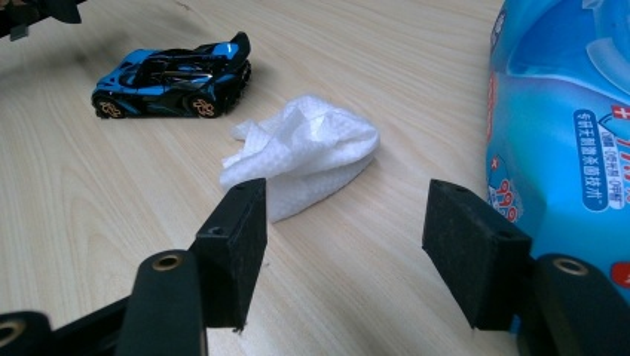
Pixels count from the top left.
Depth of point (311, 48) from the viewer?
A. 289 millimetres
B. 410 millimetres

A.

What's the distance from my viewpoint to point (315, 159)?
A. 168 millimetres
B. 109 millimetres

A.

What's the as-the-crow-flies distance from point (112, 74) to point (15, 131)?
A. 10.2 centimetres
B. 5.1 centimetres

A.

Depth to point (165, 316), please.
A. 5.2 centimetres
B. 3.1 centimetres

A.

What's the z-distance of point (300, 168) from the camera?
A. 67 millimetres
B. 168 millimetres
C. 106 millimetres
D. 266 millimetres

B.

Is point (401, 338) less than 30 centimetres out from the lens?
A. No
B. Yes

B.

